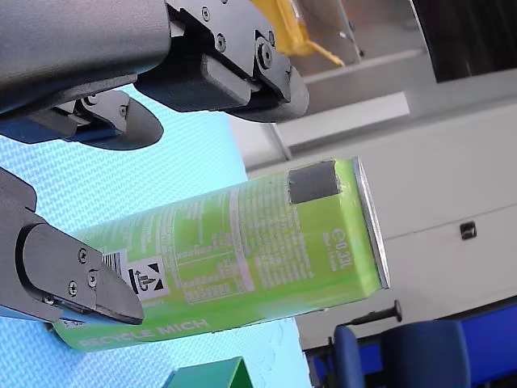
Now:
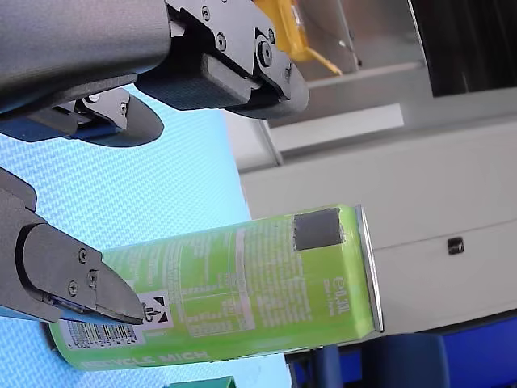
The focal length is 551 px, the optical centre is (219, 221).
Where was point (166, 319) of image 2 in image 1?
[161, 286]
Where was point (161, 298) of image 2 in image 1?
[155, 265]
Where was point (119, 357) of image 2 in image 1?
[116, 332]
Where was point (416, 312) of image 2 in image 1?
[433, 299]
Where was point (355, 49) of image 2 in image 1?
[356, 40]
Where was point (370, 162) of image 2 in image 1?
[378, 151]
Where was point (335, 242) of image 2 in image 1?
[332, 193]
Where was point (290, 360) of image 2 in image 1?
[310, 355]
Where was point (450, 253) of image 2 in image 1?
[463, 238]
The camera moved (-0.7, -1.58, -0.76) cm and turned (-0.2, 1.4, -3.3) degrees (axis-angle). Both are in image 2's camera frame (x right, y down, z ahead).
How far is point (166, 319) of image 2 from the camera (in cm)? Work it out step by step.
Match in image 1: (161, 286)
Lens distortion: small
With the camera's turn undone = (161, 286) rotated by (0.2, -1.4, 3.3) degrees = (144, 280)
Shift in y = 280 - 319 = -39 px
Pixels from centre = 280 - 221 = 59 px
Depth = (focal length · move down - pixels from centre · move ahead) / shift = (551 · (-1.58) - 59 · (-0.76)) / (-39) = (-870.58 - (-44.84)) / (-39) = -825.74 / (-39) = 21.2 cm
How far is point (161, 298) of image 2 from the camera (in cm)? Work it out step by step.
Match in image 1: (155, 265)
Lens distortion: small
With the camera's turn undone = (155, 265) rotated by (0.2, -1.4, 3.3) degrees = (139, 259)
Shift in y = 259 - 298 = -39 px
Pixels from centre = 259 - 221 = 38 px
Depth = (focal length · move down - pixels from centre · move ahead) / shift = (551 · (-1.58) - 38 · (-0.76)) / (-39) = (-870.58 - (-28.88)) / (-39) = -841.7 / (-39) = 21.6 cm
